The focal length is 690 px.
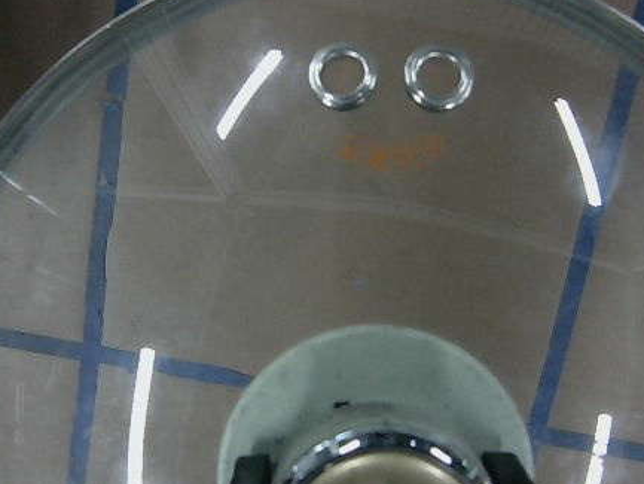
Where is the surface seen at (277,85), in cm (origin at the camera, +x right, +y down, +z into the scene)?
(-2.0, -6.9, 30.5)

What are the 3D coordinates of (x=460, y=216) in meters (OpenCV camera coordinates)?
(0.066, -0.012, 0.328)

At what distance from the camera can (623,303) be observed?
335 mm

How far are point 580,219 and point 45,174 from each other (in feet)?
0.830

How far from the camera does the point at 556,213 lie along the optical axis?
1.078 ft

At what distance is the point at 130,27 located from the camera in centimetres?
18.7

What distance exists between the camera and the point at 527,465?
0.526 ft

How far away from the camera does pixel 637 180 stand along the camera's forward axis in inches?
12.50

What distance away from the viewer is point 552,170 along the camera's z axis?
12.60 inches

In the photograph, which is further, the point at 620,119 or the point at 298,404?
the point at 620,119

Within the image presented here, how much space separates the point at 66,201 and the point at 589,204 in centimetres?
24.7

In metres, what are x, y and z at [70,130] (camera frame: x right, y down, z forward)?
(-0.116, -0.051, 0.319)

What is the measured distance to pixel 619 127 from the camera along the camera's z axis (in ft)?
1.017

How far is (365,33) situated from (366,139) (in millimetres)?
46

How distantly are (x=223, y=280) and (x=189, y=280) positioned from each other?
0.017 metres

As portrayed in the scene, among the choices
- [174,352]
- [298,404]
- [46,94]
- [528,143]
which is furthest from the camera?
[174,352]

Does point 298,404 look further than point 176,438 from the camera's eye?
No

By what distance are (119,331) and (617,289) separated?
24.4cm

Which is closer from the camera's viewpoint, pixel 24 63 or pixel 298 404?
pixel 298 404

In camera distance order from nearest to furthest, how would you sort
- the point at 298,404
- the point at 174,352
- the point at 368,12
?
1. the point at 298,404
2. the point at 368,12
3. the point at 174,352

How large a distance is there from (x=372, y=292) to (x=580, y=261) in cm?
10.2

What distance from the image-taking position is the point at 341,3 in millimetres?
291

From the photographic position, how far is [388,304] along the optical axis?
0.339 m
